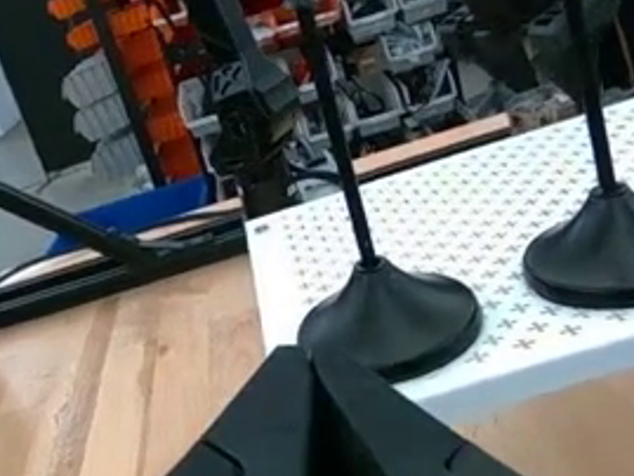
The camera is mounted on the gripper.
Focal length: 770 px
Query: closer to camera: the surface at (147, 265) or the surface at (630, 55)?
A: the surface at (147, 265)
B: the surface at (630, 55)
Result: A
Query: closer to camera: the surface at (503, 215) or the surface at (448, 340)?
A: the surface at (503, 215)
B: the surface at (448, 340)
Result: B
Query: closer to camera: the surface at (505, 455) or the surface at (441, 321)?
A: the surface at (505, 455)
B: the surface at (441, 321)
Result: B
